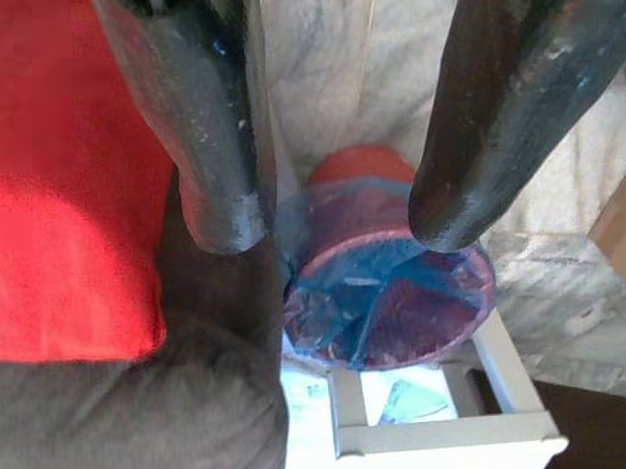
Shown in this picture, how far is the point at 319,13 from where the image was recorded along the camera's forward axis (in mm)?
634

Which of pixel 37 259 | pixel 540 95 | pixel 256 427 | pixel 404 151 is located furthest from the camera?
pixel 404 151

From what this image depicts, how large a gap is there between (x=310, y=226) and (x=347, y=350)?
0.697 feet

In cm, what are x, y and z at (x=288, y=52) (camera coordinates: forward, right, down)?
(66.5, -3.4, -25.5)

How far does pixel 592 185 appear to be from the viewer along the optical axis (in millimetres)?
849

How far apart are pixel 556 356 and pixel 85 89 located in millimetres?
1226

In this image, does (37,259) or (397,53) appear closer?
(37,259)

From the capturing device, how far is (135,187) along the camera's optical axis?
25.7cm

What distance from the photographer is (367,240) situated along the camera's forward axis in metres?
0.534

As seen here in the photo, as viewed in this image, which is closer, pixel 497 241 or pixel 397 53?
pixel 397 53

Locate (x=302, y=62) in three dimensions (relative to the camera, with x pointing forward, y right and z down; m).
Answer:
(0.675, -0.016, -0.245)

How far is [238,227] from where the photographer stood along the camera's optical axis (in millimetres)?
87

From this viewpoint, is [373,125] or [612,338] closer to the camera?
[373,125]

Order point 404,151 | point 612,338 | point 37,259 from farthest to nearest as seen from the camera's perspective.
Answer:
point 612,338
point 404,151
point 37,259

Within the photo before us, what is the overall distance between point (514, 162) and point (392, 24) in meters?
0.647

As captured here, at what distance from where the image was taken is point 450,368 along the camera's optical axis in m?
1.155

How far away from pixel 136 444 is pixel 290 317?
1.264 feet

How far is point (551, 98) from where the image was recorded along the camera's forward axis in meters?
0.059

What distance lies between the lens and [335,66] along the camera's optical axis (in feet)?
2.244

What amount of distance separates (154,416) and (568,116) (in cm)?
23.4

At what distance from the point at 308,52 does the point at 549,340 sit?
88.8cm

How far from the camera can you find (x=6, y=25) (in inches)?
11.28

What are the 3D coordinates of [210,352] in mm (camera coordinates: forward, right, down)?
(258, -56, 64)
